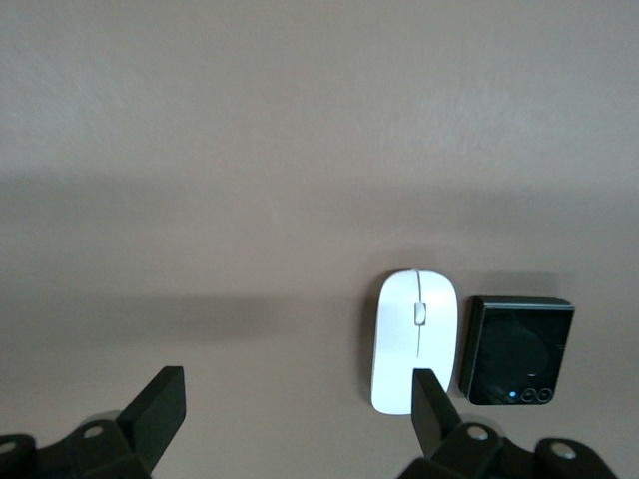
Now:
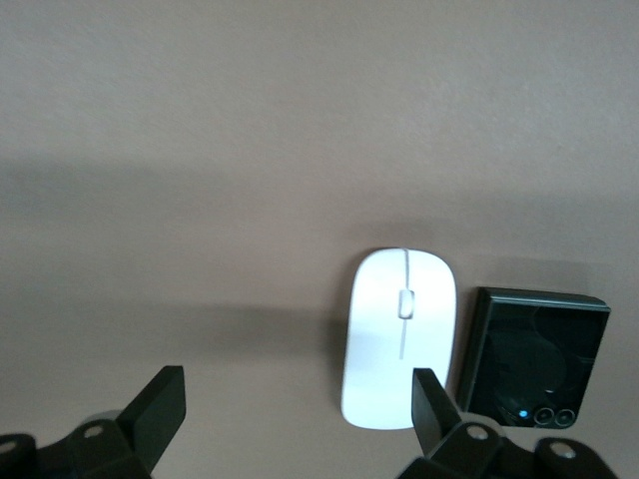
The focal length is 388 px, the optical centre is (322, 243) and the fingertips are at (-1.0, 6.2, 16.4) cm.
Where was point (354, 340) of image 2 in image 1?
[380, 343]
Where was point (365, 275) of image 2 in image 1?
[387, 292]
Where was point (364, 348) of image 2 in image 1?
[389, 349]
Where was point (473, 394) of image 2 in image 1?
[473, 381]
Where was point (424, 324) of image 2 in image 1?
[434, 329]
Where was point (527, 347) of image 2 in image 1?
[515, 341]
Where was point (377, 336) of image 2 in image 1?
[398, 339]
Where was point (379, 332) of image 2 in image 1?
[400, 336]
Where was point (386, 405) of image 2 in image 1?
[407, 394]
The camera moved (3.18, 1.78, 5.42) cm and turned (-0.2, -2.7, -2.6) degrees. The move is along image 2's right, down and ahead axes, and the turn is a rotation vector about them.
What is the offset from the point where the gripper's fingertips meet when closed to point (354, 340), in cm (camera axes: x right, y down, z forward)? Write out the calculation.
Match in image 1: (380, 343)
Lens distortion: small
Corrected for the turn = (380, 343) rotated by (0.2, 2.7, 2.6) degrees = (394, 345)
Shift in x = 394 - 354 = 40 px
Pixels from centre = 394 - 322 = 72 px
Depth = (focal length * move right - pixels from centre * move ahead) / shift = (388 * 3.18 - 72 * 5.42) / 40 = (1233.84 - 390.24) / 40 = 843.6 / 40 = 21.1 cm
Right of the camera = (x - centre x) * depth / focal length = (354 - 322) * 21.1 / 388 = 1.7 cm
Down from the camera = (y - centre y) * depth / focal length = (340 - 243) * 21.1 / 388 = 5.3 cm
Offset = (right, down, depth) - fingertips = (1.7, 5.3, 21.1) - (-1.0, 6.2, 16.4) = (2.7, -0.9, 4.7) cm
Between the fingers? no
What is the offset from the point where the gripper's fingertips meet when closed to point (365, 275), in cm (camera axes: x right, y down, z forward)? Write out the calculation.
Match in image 1: (387, 292)
Lens distortion: small
Corrected for the turn = (387, 292) rotated by (0.2, 2.7, 2.6) degrees = (404, 294)
Shift in x = 404 - 365 = 39 px
Pixels from centre = 404 - 322 = 82 px
Depth = (focal length * move right - pixels from centre * move ahead) / shift = (388 * 3.18 - 82 * 5.42) / 39 = (1233.84 - 444.44) / 39 = 789.4 / 39 = 20.2 cm
Right of the camera = (x - centre x) * depth / focal length = (365 - 322) * 20.2 / 388 = 2.2 cm
Down from the camera = (y - centre y) * depth / focal length = (275 - 243) * 20.2 / 388 = 1.7 cm
Offset = (right, down, depth) - fingertips = (2.2, 1.7, 20.2) - (-1.0, 6.2, 16.4) = (3.2, -4.5, 3.8) cm
Between the fingers? no
